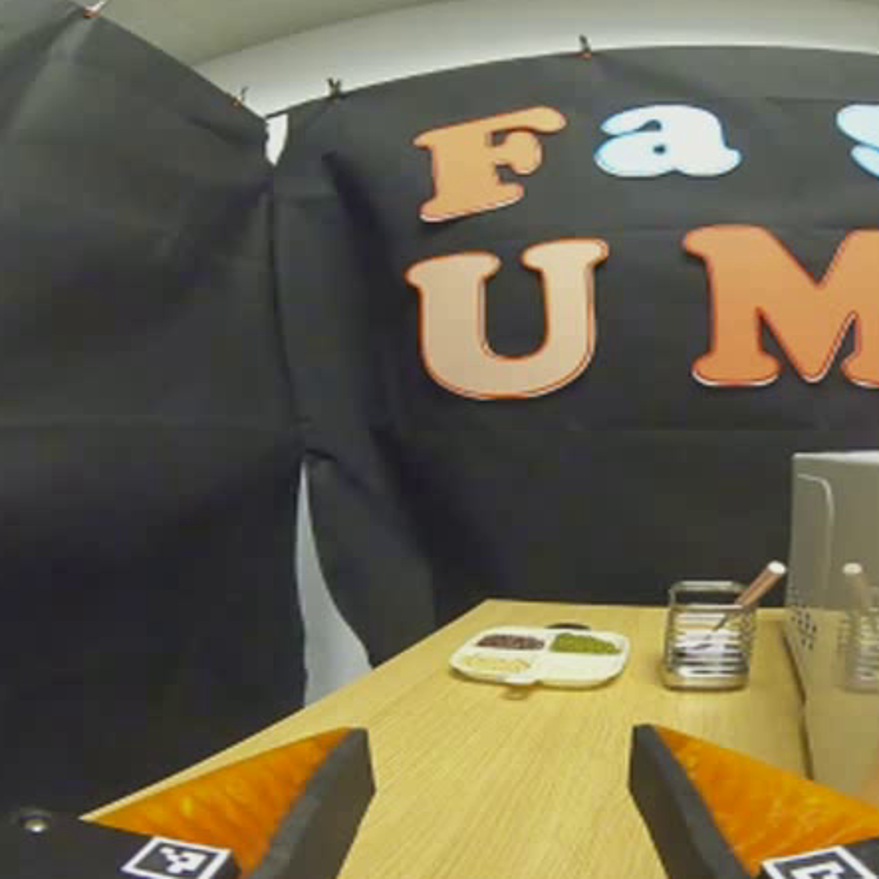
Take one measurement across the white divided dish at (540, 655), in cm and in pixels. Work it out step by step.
Actual size: about 18.9 cm
Edges: (451, 656), (627, 656)
Size in pixels = 627 - 451 = 176 px
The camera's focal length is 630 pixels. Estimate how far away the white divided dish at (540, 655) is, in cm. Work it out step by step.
Depth = focal length * actual size / size in pixels = 630 * 18.9 / 176 = 67.7 cm
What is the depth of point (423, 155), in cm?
104.7
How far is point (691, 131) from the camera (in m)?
0.908
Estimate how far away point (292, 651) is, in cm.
112.5
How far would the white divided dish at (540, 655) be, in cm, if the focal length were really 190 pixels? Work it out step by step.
Depth = focal length * actual size / size in pixels = 190 * 18.9 / 176 = 20.4 cm
